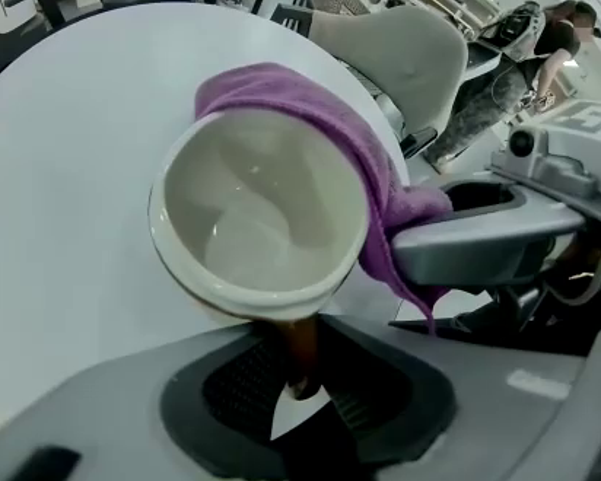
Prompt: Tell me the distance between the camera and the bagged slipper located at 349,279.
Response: I'd need a view that shows the bagged slipper, and this one doesn't.

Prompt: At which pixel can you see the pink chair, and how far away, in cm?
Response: I don't see a pink chair.

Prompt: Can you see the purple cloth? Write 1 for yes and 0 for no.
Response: 1

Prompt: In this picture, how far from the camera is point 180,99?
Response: around 16.1 centimeters

